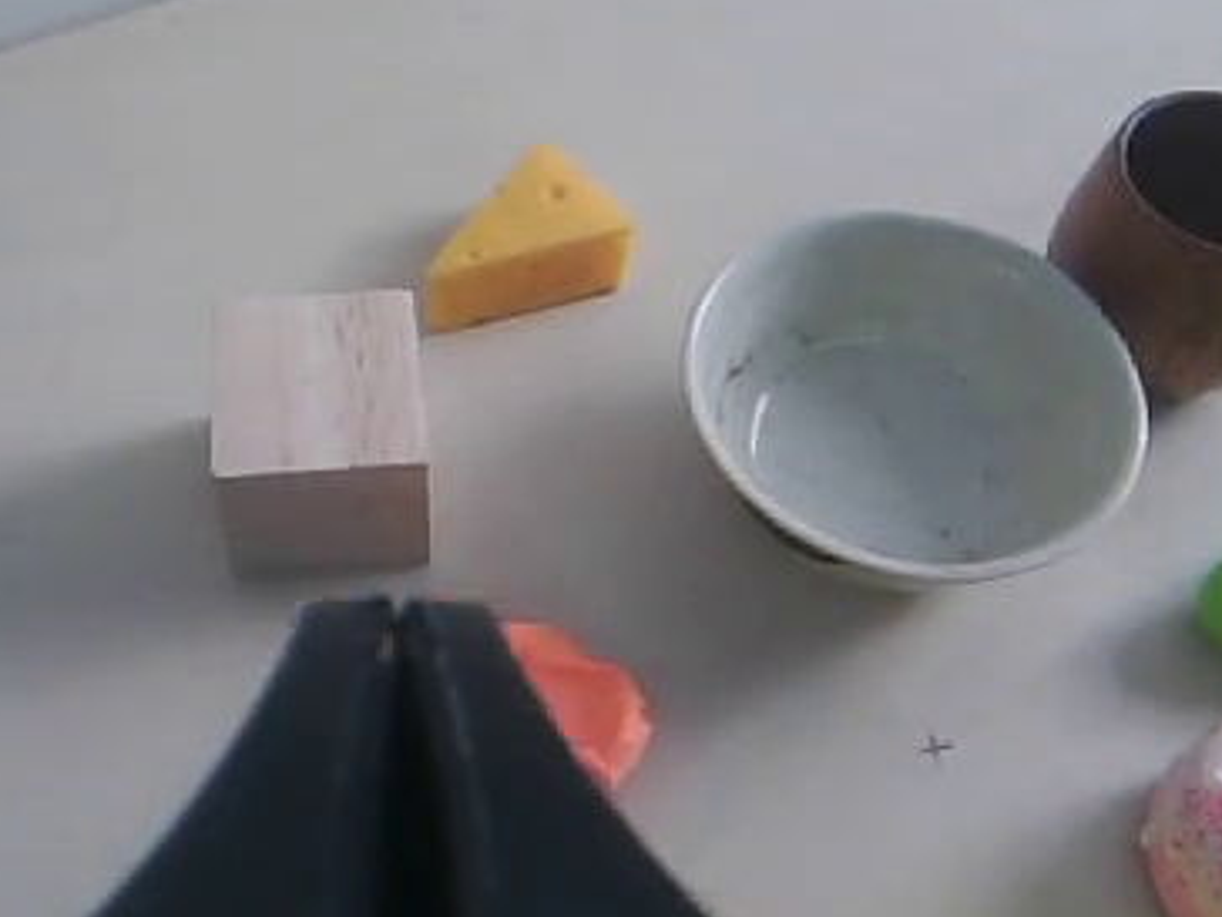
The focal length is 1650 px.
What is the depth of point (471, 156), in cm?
60.7
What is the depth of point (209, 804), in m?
0.087
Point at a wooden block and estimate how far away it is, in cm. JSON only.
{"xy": [317, 411], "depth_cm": 47.0}
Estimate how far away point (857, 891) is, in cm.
44.4
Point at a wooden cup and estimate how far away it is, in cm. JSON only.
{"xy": [1196, 226], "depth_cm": 52.6}
